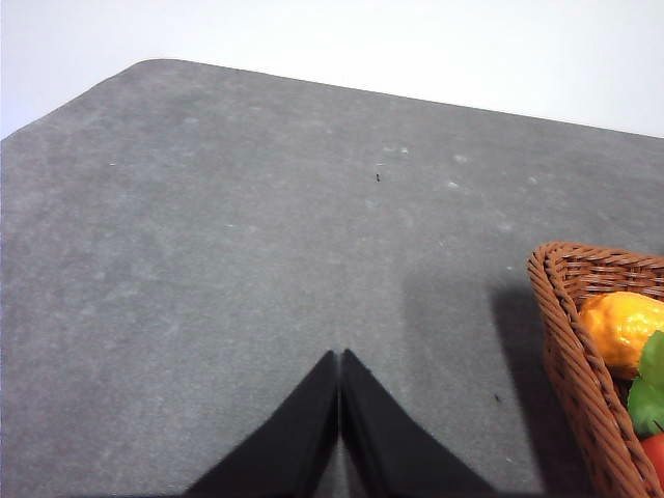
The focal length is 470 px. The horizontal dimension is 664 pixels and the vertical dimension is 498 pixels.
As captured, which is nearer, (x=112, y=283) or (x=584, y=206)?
(x=112, y=283)

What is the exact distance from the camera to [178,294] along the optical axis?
302mm

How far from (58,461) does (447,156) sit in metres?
0.473

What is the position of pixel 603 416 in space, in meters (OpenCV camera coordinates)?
(0.102, 0.067, 0.188)

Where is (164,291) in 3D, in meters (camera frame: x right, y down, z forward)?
(-0.116, 0.027, 0.303)

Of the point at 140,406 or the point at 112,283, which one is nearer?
the point at 140,406

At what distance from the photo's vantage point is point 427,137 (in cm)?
59.6

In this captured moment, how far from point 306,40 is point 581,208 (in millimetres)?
445

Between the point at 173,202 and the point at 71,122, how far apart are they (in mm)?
187

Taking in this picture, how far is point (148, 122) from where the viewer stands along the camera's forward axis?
0.506 meters

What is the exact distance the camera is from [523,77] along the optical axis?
2.293 ft

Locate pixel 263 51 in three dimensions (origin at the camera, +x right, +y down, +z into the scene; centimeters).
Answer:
(-12.2, -29.2, 70.1)

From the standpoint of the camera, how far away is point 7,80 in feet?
2.341

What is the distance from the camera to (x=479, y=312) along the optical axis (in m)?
0.331

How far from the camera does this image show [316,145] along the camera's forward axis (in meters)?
0.524

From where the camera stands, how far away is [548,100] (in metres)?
0.716

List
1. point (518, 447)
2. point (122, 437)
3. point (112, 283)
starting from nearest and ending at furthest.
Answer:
point (122, 437)
point (518, 447)
point (112, 283)

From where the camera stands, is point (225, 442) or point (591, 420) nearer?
point (591, 420)

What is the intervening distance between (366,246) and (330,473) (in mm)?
190

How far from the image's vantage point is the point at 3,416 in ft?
0.719

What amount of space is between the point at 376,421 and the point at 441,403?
7.44 inches

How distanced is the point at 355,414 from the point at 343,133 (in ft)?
1.650

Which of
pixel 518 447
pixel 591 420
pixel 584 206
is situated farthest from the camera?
pixel 584 206
